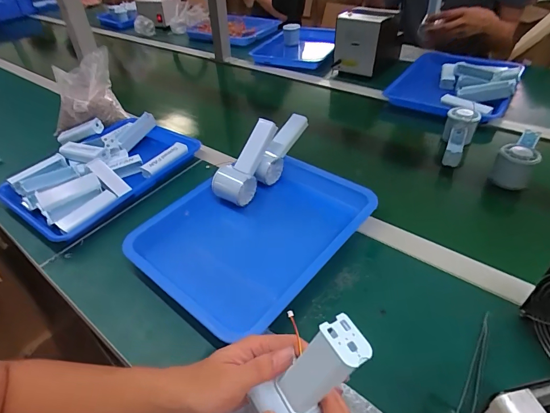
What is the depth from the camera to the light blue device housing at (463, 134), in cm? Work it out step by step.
Opposite edges: (465, 108), (451, 167)
Actual size across the view ≈ 11.6 cm
Size in the image = √((465 - 451)² + (167 - 108)²) = 61 px
Focal length ≈ 350 px
Depth = focal length · actual size / size in the image = 350 · 11.6 / 61 = 66.6 cm
